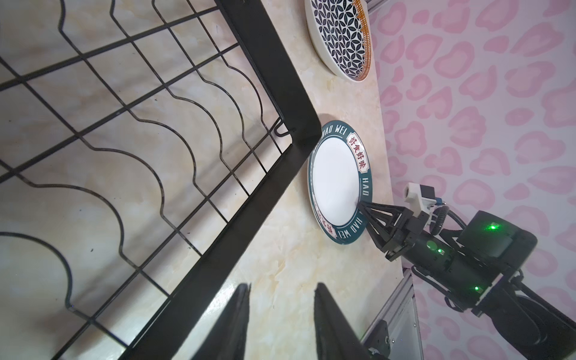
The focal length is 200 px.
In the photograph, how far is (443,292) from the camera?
0.320 metres

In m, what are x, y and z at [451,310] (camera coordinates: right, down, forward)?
(0.461, 0.332, 0.542)

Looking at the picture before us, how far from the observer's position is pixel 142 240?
0.540 ft

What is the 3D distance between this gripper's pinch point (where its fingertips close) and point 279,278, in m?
0.186

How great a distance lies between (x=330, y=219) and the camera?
347mm

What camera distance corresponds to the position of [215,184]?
0.207 m

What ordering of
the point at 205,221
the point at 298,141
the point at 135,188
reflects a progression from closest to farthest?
1. the point at 135,188
2. the point at 205,221
3. the point at 298,141

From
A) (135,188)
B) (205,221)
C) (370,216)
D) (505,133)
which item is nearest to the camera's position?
(135,188)

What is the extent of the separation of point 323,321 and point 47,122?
197mm

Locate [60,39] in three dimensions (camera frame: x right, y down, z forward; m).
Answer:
(-0.152, -0.091, 0.138)

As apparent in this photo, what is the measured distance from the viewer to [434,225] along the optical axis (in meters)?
0.337

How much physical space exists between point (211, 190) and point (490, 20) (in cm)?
64.8

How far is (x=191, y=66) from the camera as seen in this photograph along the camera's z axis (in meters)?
0.196

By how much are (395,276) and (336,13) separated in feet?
1.935

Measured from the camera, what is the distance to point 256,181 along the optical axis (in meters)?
0.246

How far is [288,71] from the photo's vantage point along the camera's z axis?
21.5 centimetres

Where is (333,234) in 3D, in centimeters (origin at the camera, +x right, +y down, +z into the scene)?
(8.5, 8.4, 33.0)

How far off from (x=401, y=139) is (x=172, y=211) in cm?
61.2

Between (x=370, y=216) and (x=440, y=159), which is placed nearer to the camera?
(x=370, y=216)

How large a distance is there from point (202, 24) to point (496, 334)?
82.4cm

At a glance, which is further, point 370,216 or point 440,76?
point 440,76

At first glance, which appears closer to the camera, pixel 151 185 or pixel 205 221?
pixel 151 185

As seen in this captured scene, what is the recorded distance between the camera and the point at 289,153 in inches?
10.20

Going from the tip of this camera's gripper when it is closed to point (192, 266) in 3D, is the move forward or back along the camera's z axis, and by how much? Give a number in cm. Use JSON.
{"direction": "forward", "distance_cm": 8.5}

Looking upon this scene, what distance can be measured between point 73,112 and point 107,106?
1.9cm

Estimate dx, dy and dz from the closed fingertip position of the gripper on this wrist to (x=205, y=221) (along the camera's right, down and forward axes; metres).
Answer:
(-0.075, -0.012, 0.104)

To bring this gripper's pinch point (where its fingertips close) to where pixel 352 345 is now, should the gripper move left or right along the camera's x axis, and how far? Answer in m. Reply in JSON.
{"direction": "right", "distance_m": 0.021}
